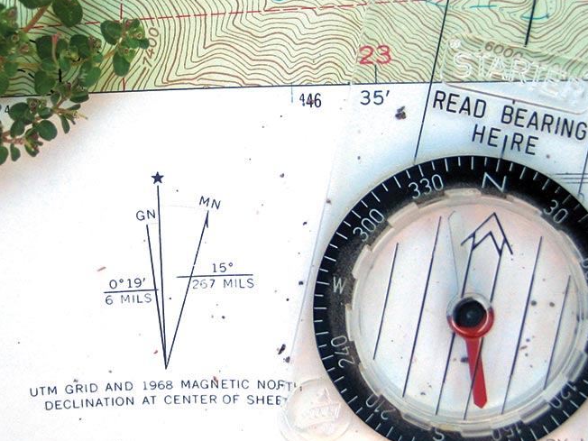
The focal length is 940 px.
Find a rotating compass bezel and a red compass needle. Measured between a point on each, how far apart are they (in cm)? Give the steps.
Rotating compass bezel: at (430, 193), depth ≈ 12.8 cm
Red compass needle: at (473, 336), depth ≈ 12.7 cm
Offset across the image ≈ 2.0 cm
Depth offset = 12.8 − 12.7 = 0.1 cm
Straight-line distance = √(offset across the image² + depth offset²) = √(2.0² + 0.1²) = 2.0 cm
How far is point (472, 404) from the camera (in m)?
0.13
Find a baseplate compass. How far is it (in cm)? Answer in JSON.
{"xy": [465, 307], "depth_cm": 12.7}
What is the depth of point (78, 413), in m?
0.14
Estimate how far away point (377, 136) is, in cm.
13.1
